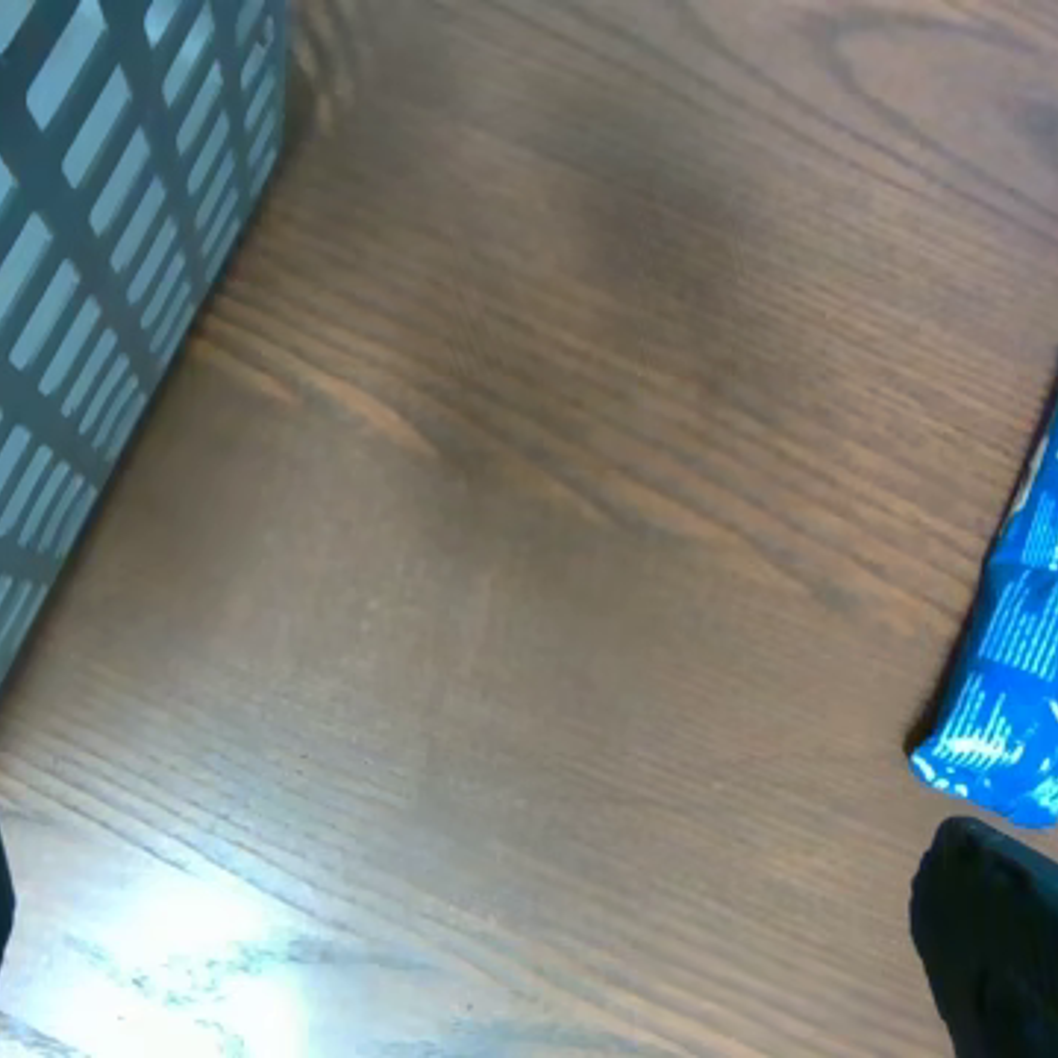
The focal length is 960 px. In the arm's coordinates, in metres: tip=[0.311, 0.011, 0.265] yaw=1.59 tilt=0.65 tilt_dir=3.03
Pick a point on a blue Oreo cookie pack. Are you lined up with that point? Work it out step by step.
Blue Oreo cookie pack: pixel (1000, 750)
Where the gripper would land, going straight down: (378, 754)
Error right in the image ≈ 0.235 m
Error up in the image ≈ 0.003 m
Image right, in the arm's axes = (cos(yaw), sin(yaw)) = (cos(1.59), sin(1.59)) = (-0.019, 1.000)
Image up, in the arm's axes = (-sin(yaw), cos(yaw)) = (-1.000, -0.019)
Move = error right × image right + error up × image up = 0.235 × (-0.019, 1.000) + 0.003 × (-1.000, -0.019) = (-0.007, 0.235) m
New position = tip + move = (0.311, 0.011) + (-0.007, 0.235) = (0.304, 0.246) m
Distance to move = √((-0.007)² + 0.235²) = 0.235 m
Lined up (within 0.02 m)? 0.235 ≥ 0.02, so no
